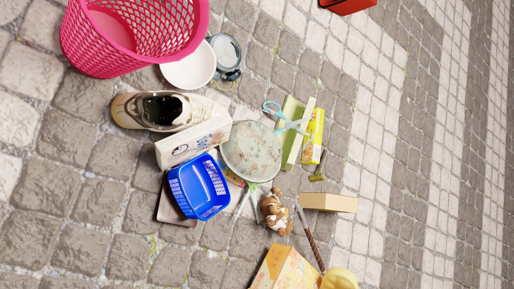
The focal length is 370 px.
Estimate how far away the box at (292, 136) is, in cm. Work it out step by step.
Opposite edges: (310, 96), (284, 170)
Physical span across the view: about 19.4 cm
Apparent span = sqrt((310 - 284)^2 + (170 - 96)^2) = 78 px
Depth = focal length * physical span / apparent span = 370 * 19.4 / 78 = 92.0 cm
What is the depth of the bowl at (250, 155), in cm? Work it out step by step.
Opposite edges: (219, 148), (282, 148)
Physical span across the view: about 13.6 cm
Apparent span = 282 - 219 = 63 px
Depth = focal length * physical span / apparent span = 370 * 13.6 / 63 = 79.9 cm
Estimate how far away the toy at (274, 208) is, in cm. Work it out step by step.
Opposite edges: (268, 191), (284, 236)
Physical span across the view: about 10.9 cm
Apparent span = sqrt((284 - 268)^2 + (236 - 191)^2) = 48 px
Depth = focal length * physical span / apparent span = 370 * 10.9 / 48 = 84.0 cm
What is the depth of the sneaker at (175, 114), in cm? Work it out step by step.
Opposite edges: (110, 111), (225, 111)
Physical span across the view: about 21.7 cm
Apparent span = 225 - 110 = 115 px
Depth = focal length * physical span / apparent span = 370 * 21.7 / 115 = 69.8 cm
